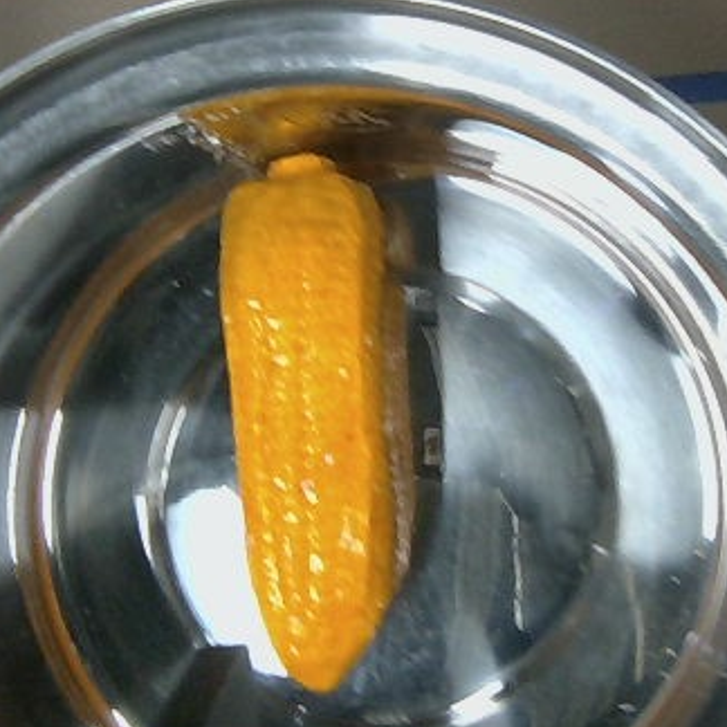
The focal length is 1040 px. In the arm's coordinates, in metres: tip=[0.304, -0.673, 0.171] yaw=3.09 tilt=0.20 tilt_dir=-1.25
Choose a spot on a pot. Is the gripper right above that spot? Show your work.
Pot: at (669, 566)
Going straight down, the gripper lands at: (567, 535)
Offset right in the image ≈ 0.027 m
Offset up in the image ≈ -0.007 m
Image right, in the arm's axes = (cos(yaw), sin(yaw)) = (cos(3.09), sin(3.09)) = (-0.999, 0.052)
Image up, in the arm's axes = (-sin(yaw), cos(yaw)) = (-0.052, -0.999)
Move = offset right * image right + offset up * image up = 0.027 * (-0.999, 0.052) + (-0.007) * (-0.052, -0.999) = (-0.027, 0.008) m
Target = tip + move = (0.304, -0.673) + (-0.027, 0.008) = (0.277, -0.665) m
Length of the move = sqrt((-0.027)^2 + 0.008^2) = 0.028 m
Lined up (within 0.02 m)? 0.028 >= 0.02, so no
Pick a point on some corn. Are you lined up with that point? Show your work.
Corn: at (299, 254)
Going straight down, the gripper lands at: (567, 535)
Offset right in the image ≈ -0.063 m
Offset up in the image ≈ 0.075 m
Image right, in the arm's axes = (cos(yaw), sin(yaw)) = (cos(3.09), sin(3.09)) = (-0.999, 0.052)
Image up, in the arm's axes = (-sin(yaw), cos(yaw)) = (-0.052, -0.999)
Move = offset right * image right + offset up * image up = -0.063 * (-0.999, 0.052) + 0.075 * (-0.052, -0.999) = (0.059, -0.078) m
Target = tip + move = (0.304, -0.673) + (0.059, -0.078) = (0.363, -0.751) m
Length of the move = sqrt(0.059^2 + (-0.078)^2) = 0.098 m
Lined up (within 0.02 m)? 0.098 >= 0.02, so no
